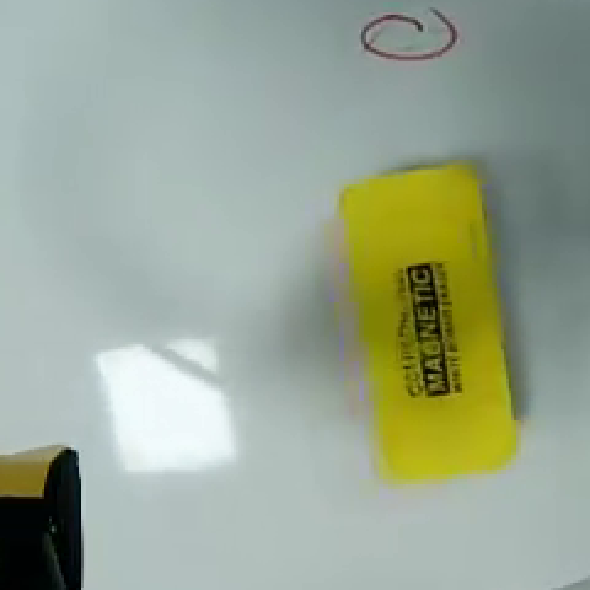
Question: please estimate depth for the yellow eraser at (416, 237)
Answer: The depth is 17.3 cm.

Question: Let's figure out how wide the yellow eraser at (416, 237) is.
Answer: roughly 4.7 cm

